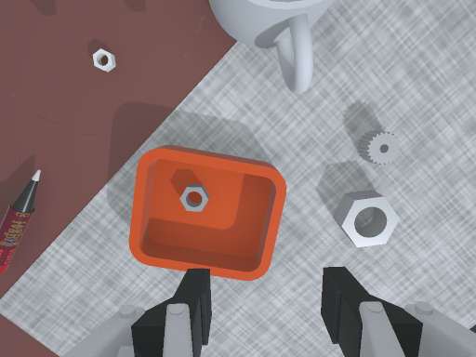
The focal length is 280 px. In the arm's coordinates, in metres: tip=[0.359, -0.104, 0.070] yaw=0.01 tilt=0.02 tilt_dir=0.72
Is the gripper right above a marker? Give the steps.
Marker: pixel (17, 221)
Spot straight below the gripper: (250, 206)
Offset right in the image: about -0.181 m
Offset up in the image: about -0.004 m
Image right, in the arm's axes = (cos(yaw), sin(yaw)) = (cos(0.01), sin(0.01)) = (1.000, 0.010)
Image up, in the arm's axes = (-sin(yaw), cos(yaw)) = (-0.010, 1.000)
Move = offset right * image right + offset up * image up = -0.181 * (1.000, 0.010) + (-0.004) * (-0.010, 1.000) = (-0.181, -0.006) m
Target = tip + move = (0.359, -0.104) + (-0.181, -0.006) = (0.178, -0.110) m
Distance to move = sqrt((-0.181)^2 + (-0.006)^2) = 0.181 m
Lined up (within 0.02 m)? 0.181 >= 0.02, so no
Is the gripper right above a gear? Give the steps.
Gear: pixel (374, 144)
Spot straight below the gripper: (250, 206)
Offset right in the image: about 0.089 m
Offset up in the image: about 0.049 m
Image right, in the arm's axes = (cos(yaw), sin(yaw)) = (cos(0.01), sin(0.01)) = (1.000, 0.010)
Image up, in the arm's axes = (-sin(yaw), cos(yaw)) = (-0.010, 1.000)
Move = offset right * image right + offset up * image up = 0.089 * (1.000, 0.010) + 0.049 * (-0.010, 1.000) = (0.089, 0.050) m
Target = tip + move = (0.359, -0.104) + (0.089, 0.050) = (0.448, -0.054) m
Distance to move = sqrt(0.089^2 + 0.050^2) = 0.102 m
Lined up (within 0.02 m)? 0.102 >= 0.02, so no
